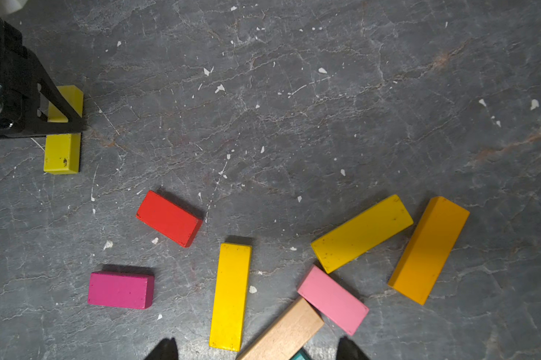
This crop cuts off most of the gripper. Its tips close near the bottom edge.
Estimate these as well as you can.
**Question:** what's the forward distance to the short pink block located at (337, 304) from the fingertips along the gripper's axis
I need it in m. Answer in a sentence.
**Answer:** Along the gripper's pointing direction, the short pink block located at (337, 304) lies ahead of the fingertips by 0.105 m.

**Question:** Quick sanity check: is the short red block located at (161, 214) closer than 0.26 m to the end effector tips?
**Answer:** Yep

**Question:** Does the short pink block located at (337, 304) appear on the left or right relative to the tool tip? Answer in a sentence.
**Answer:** In this image, the short pink block located at (337, 304) sits on the gripper's right.

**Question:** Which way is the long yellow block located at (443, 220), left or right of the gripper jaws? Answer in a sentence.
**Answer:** The long yellow block located at (443, 220) lies to the gripper's right.

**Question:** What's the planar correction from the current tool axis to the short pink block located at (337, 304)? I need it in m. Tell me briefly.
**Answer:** Move the gripper 0.068 m right and 0.087 m down.

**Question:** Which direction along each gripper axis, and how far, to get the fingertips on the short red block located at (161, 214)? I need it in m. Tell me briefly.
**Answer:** You'd move 0.102 m left, 0.026 m down and 0.155 m forward.

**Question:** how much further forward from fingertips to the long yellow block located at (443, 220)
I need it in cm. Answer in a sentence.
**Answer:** In the gripper's forward direction, the gap from the tips to the long yellow block located at (443, 220) measures 13.8 cm.

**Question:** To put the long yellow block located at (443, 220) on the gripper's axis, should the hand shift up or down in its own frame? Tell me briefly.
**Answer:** You'd move down.

